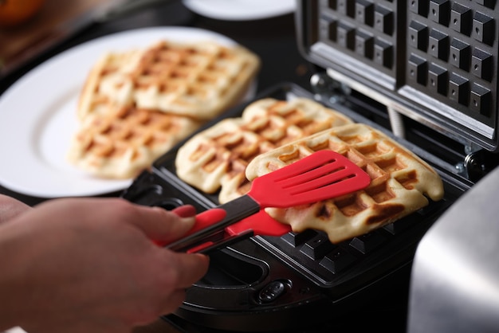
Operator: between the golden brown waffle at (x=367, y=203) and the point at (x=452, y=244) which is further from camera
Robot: The more distant is the golden brown waffle at (x=367, y=203).
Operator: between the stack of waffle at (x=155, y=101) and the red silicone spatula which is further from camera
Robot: The more distant is the stack of waffle.
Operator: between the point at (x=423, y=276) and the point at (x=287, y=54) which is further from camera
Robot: The more distant is the point at (x=287, y=54).
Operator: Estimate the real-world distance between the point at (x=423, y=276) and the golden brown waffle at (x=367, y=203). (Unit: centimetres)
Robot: Best guess: 13.0 cm.
